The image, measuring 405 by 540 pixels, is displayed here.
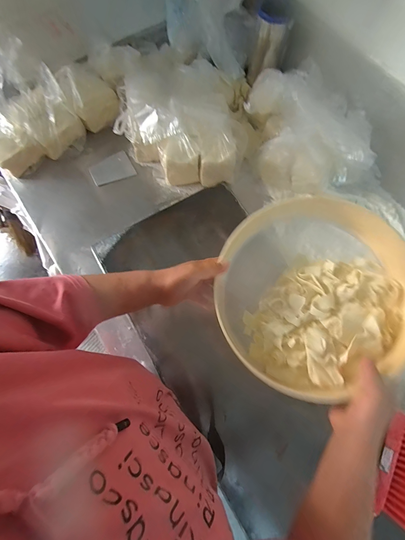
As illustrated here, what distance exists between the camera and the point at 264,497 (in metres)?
0.473

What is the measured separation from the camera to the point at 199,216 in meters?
0.646

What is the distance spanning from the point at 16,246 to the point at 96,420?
55.00 inches

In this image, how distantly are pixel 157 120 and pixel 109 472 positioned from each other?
0.641 meters

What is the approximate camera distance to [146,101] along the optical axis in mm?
614

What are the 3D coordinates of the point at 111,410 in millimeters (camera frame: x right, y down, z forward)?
(-84, 129, 248)

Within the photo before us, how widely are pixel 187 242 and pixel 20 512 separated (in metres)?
0.523

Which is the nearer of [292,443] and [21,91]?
[292,443]

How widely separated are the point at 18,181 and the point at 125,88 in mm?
356

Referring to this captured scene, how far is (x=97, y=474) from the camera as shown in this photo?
0.204m

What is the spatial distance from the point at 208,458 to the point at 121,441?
185 mm

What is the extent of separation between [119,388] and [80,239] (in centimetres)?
44.0

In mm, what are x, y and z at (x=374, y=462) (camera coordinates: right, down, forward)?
(207, 232, 326)

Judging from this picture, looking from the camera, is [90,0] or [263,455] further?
[90,0]

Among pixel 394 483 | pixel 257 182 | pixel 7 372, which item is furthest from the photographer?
pixel 257 182

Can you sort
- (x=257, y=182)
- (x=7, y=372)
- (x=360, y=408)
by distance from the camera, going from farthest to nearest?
(x=257, y=182), (x=360, y=408), (x=7, y=372)

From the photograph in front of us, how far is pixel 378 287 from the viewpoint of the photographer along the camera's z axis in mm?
428

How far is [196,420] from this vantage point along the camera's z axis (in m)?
0.517

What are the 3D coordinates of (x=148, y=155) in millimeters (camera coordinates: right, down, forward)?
(-133, -281, 666)

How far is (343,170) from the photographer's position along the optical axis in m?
0.656

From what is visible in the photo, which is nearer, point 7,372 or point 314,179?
point 7,372

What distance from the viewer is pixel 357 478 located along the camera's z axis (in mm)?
317

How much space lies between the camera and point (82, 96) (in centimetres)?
66.0
